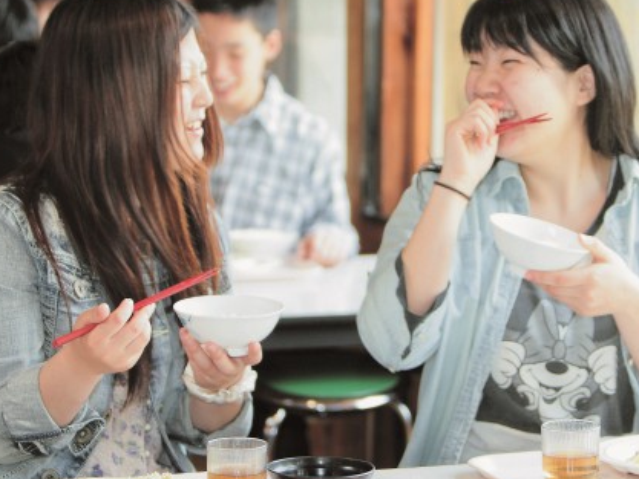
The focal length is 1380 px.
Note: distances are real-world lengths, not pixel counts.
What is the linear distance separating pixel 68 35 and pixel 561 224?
85 centimetres

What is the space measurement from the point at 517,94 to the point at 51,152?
729 mm

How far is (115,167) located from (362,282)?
1.37m

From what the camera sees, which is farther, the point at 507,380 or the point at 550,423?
the point at 507,380

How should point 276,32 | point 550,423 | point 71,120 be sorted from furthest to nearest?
point 276,32 → point 71,120 → point 550,423

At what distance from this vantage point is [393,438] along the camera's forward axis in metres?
3.79

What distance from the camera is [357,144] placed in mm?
4733

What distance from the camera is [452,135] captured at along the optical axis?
212 cm

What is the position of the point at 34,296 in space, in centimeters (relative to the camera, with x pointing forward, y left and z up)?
(196, 40, -8)

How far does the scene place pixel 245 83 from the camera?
4061mm

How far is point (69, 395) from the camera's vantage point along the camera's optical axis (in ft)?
6.03

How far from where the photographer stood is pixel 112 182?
202 cm

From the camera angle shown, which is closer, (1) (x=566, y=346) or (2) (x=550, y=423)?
(2) (x=550, y=423)

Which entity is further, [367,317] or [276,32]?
[276,32]

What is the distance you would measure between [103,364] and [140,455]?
33cm

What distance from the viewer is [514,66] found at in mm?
2191

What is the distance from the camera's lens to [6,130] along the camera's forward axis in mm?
2476

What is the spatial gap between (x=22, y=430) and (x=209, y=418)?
342 mm

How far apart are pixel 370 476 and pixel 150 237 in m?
0.57

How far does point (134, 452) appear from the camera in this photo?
80.0 inches

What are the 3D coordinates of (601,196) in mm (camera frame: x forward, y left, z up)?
(2277, -468, 71)

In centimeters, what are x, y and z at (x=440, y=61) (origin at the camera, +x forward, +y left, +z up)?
(418, -37, 54)

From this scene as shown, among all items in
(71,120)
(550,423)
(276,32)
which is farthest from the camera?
(276,32)
